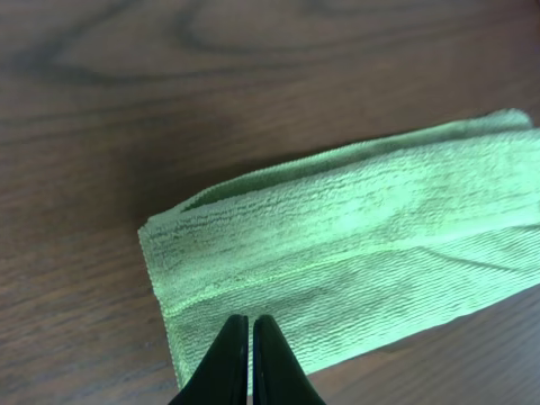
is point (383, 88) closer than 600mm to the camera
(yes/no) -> Yes
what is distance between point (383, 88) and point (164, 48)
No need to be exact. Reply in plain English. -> ~158mm
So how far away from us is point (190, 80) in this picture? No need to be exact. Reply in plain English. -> That's 237mm.
